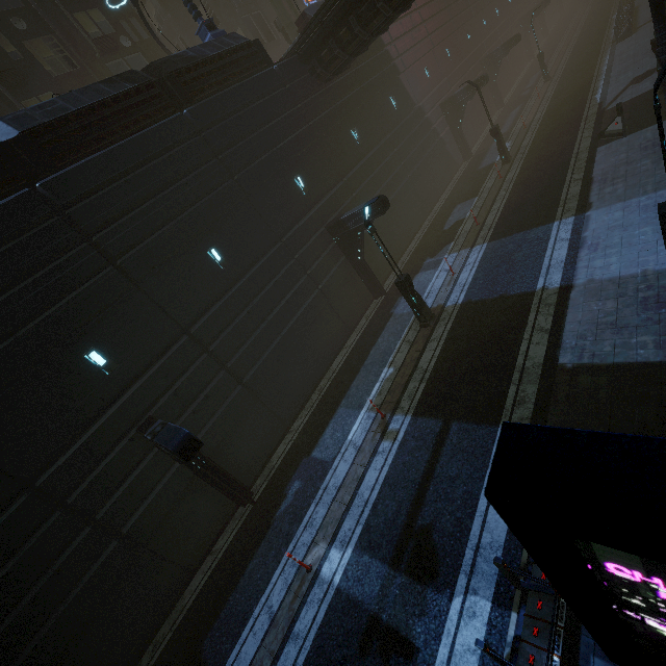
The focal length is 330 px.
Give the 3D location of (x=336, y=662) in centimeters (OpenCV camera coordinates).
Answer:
(8, 704, 712)

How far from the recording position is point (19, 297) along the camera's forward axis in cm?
916

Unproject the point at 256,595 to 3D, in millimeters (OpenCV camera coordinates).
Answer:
(-2175, 7471, 9469)

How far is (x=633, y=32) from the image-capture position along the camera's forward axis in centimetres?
2667

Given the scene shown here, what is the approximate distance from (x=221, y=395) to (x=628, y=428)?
11880mm

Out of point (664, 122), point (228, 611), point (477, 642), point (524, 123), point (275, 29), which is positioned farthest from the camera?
point (275, 29)

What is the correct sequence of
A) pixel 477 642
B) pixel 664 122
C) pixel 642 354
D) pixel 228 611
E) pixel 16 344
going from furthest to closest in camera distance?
1. pixel 664 122
2. pixel 228 611
3. pixel 16 344
4. pixel 642 354
5. pixel 477 642

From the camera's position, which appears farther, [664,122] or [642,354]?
[664,122]

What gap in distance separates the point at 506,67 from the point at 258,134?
39574mm

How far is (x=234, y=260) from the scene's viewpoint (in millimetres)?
13727

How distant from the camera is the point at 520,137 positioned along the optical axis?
24234 mm

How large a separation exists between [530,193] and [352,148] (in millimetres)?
9934

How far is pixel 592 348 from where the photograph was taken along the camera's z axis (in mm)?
8898

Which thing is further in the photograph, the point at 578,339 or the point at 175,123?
the point at 175,123

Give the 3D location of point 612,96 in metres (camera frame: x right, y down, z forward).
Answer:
(16.83, -14.26, 20.06)

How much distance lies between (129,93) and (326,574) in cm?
1691

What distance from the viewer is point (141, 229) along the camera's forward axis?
11.3 meters

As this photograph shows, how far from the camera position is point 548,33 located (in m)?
49.6

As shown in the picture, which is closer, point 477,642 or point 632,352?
point 477,642

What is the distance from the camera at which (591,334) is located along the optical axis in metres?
9.21

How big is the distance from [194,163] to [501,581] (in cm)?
1553

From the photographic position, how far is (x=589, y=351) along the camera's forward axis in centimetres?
889

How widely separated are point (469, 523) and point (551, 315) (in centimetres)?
687
